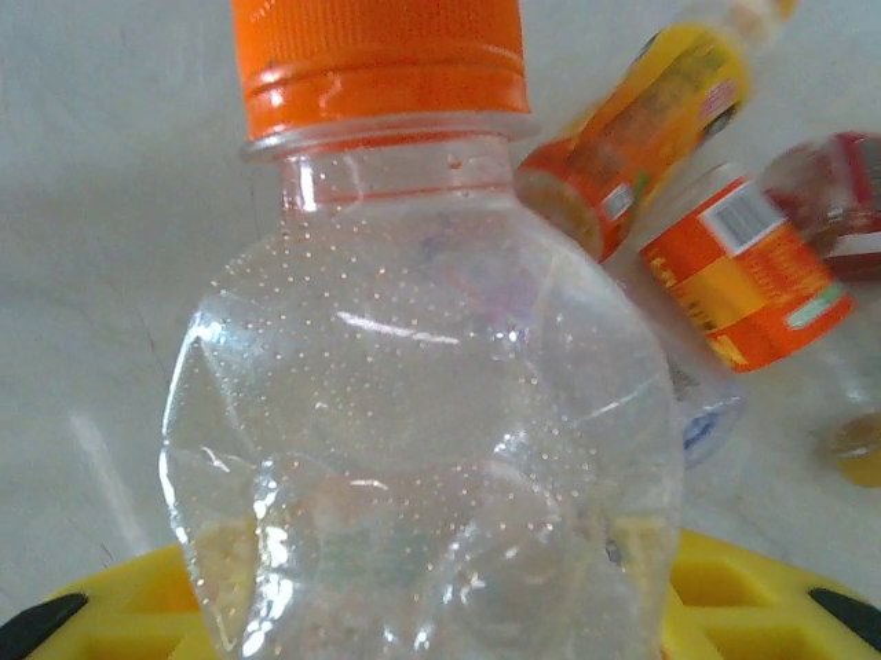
Question: Compare the true physical dimensions of the barcode label @ (741, 219) and the orange label @ (733, 261). Which is smaller?
Options: the orange label | the barcode label
Answer: the barcode label

Question: In camera terms, the target is the barcode label @ (741, 219): what left/right, up/down and forward/back move should the orange label @ (733, 261) make to get there? I need it in cm.
Answer: 0.4 cm to the right, 1.9 cm up, 0.0 cm forward.

